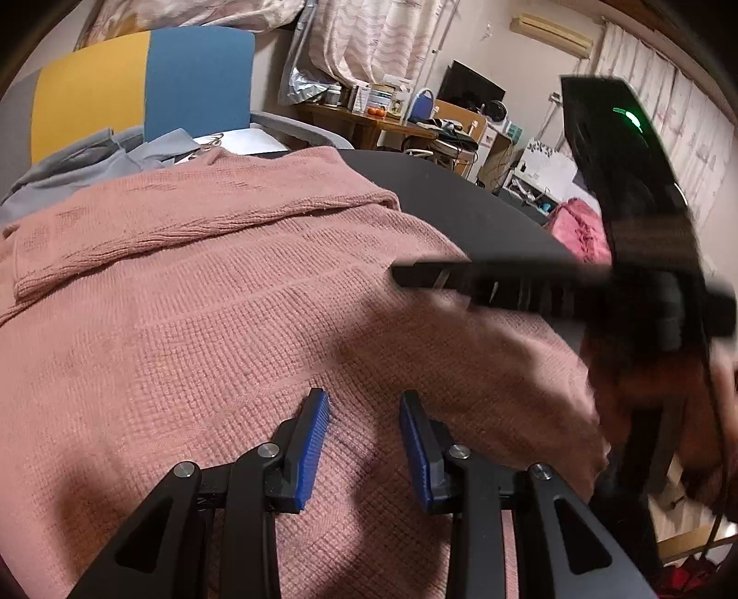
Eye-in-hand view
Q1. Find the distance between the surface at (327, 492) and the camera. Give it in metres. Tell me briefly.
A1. The surface at (327, 492) sits 0.088 metres from the camera.

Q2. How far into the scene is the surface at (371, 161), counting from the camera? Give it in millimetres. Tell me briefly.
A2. Measured from the camera, the surface at (371, 161) is 473 millimetres away.

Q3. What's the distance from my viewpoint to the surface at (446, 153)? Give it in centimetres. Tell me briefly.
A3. The camera is separated from the surface at (446, 153) by 142.3 centimetres.

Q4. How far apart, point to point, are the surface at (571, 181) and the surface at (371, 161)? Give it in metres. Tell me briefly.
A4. The surface at (571, 181) and the surface at (371, 161) sit about 2.450 metres from each other.

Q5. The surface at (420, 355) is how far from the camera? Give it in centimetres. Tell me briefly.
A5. In this image, the depth of the surface at (420, 355) is roughly 14.9 centimetres.

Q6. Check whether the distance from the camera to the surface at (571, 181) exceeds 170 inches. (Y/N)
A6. N

